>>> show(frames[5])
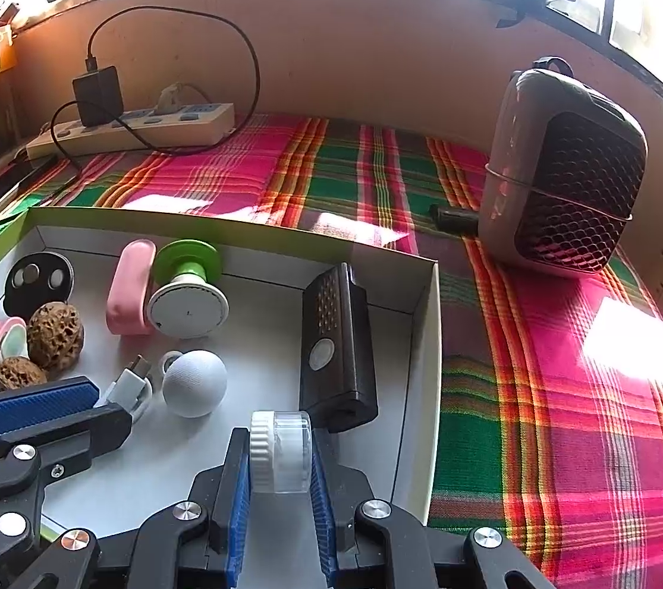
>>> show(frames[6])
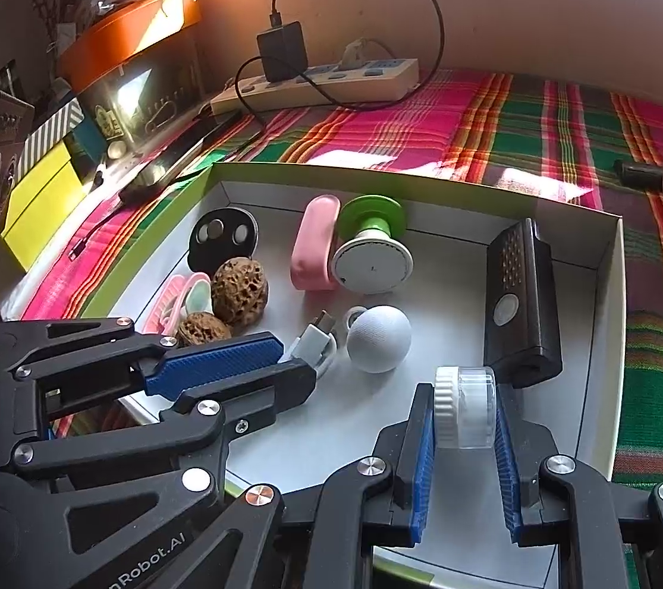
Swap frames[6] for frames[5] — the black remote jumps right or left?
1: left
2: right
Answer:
1: left
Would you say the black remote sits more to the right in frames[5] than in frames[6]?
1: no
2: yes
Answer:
1: no
